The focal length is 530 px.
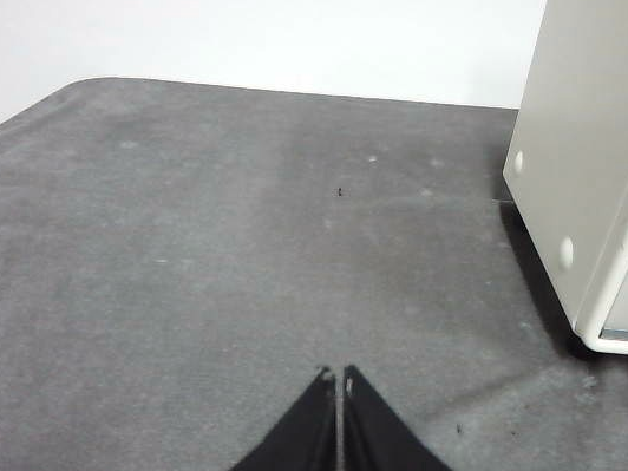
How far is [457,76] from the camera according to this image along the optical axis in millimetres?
671

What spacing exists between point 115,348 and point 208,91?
1.521 ft

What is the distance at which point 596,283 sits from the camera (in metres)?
0.254

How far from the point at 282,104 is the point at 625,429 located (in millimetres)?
515

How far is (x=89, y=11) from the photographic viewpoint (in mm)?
666

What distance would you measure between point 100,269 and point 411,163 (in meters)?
0.302

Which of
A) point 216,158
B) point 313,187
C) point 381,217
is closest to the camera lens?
point 381,217

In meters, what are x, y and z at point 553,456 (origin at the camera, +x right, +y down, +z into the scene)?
(0.110, 0.102, 0.240)

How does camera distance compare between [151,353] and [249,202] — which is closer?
[151,353]

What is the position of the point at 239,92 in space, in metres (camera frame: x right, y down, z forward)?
(-0.094, -0.180, 0.688)

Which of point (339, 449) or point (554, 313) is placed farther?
point (554, 313)

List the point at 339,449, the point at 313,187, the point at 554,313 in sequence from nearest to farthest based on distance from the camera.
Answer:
the point at 339,449 → the point at 554,313 → the point at 313,187

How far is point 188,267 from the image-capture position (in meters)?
0.358

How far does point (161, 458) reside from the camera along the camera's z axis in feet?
0.770

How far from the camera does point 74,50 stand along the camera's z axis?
2.268 feet

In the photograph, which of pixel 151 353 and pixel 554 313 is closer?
pixel 151 353

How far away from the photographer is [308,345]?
0.978 ft

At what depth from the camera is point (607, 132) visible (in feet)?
0.836

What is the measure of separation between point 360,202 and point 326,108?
0.800 ft

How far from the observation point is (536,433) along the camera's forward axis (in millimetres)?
250

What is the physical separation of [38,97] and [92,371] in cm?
56.9

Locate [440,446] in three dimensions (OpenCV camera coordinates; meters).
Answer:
(0.059, 0.098, 0.243)

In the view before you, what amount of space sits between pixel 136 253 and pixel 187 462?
0.174m
